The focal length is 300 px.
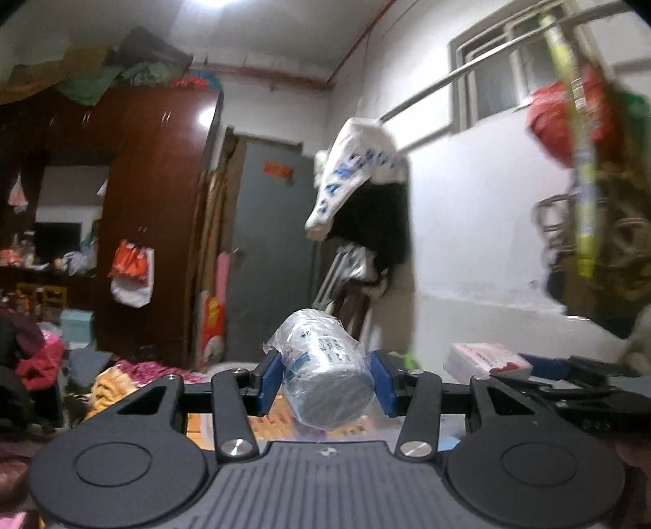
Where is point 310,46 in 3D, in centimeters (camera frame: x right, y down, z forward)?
(-15.9, -239.7, 227.2)

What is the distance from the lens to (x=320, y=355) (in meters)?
0.14

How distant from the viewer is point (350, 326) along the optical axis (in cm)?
171.0

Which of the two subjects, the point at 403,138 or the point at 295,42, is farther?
the point at 295,42

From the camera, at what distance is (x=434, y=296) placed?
1.17 m

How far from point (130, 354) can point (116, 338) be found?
0.559 feet

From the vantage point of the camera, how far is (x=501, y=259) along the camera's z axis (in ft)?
2.81

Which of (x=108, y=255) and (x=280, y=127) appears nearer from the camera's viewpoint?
(x=108, y=255)

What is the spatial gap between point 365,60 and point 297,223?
159.3cm

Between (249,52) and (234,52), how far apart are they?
160 millimetres

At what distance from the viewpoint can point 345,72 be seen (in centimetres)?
236.7

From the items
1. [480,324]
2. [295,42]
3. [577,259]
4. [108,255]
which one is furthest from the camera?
[295,42]

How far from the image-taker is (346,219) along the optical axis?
1253 millimetres

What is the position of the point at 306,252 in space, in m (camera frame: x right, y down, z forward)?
(-0.190, -0.346, 2.789)

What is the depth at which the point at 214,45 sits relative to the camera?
2222 millimetres

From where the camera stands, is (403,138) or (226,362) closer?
(403,138)

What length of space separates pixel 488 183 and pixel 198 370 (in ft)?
7.90

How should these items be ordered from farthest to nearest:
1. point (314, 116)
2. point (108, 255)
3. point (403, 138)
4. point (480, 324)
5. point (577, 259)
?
1. point (314, 116)
2. point (108, 255)
3. point (403, 138)
4. point (480, 324)
5. point (577, 259)

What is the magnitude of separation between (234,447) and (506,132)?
1.14 m

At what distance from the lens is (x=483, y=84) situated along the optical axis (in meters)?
0.97

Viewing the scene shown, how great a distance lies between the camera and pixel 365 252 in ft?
4.66

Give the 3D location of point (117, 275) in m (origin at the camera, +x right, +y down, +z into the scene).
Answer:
(-1.571, -0.112, 1.897)

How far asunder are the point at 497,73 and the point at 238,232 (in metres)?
2.26
